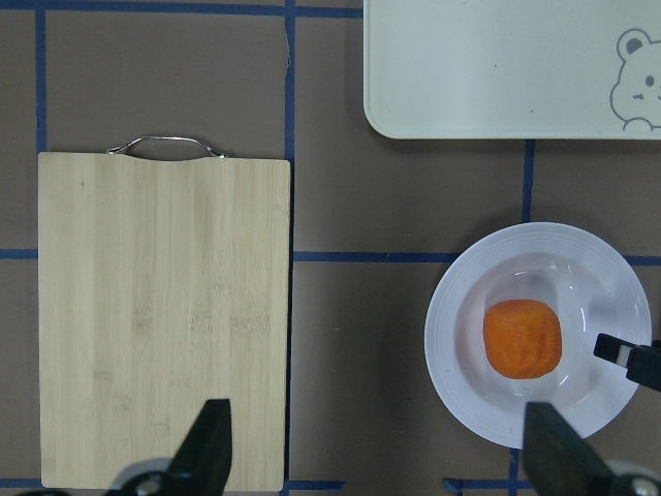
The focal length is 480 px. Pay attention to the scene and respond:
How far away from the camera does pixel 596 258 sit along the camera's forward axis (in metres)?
0.463

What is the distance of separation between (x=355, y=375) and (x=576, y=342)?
0.751ft

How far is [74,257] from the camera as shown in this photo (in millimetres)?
465

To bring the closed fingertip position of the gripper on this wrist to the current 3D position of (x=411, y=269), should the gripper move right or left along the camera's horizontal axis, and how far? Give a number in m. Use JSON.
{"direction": "right", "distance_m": 0.067}

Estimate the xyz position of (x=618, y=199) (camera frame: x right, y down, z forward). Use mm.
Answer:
(291, -51, 488)

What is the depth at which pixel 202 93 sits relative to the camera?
0.468m

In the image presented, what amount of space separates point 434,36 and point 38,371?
0.516 m

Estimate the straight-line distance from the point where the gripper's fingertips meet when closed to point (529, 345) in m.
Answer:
0.312

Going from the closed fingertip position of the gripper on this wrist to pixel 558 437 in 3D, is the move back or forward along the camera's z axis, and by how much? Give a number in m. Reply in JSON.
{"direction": "back", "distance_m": 0.035}

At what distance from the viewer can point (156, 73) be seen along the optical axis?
465mm

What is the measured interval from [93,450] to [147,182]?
272 millimetres

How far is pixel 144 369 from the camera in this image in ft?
1.549

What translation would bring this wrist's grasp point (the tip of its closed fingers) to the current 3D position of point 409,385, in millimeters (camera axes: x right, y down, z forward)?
(66, 83, 335)

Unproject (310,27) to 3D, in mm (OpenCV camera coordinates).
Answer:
(-22, -217, 466)

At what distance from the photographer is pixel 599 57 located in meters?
0.474

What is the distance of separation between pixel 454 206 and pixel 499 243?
58 mm

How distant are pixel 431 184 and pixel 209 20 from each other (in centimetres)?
26.9

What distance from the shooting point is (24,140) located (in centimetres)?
46.6

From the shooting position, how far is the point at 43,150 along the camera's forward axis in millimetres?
467

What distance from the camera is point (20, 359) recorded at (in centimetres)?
48.0

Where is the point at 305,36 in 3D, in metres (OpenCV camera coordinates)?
(-0.027, -0.208, 0.467)

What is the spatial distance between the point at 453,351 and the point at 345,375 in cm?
11.2
